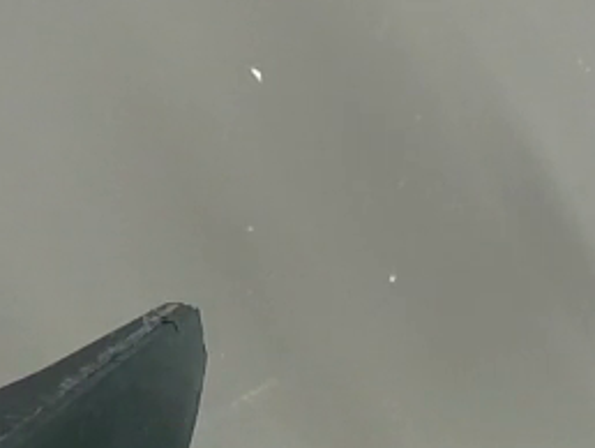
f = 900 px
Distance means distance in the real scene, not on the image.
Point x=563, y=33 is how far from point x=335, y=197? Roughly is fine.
0.17 meters
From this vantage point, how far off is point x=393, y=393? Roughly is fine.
0.38 meters
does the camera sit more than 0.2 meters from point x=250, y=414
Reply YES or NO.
YES
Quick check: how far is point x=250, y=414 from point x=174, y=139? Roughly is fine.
0.11 meters
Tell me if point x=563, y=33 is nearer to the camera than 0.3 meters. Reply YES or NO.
NO
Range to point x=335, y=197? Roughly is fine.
0.40 meters
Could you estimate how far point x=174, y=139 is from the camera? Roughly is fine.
0.38 meters
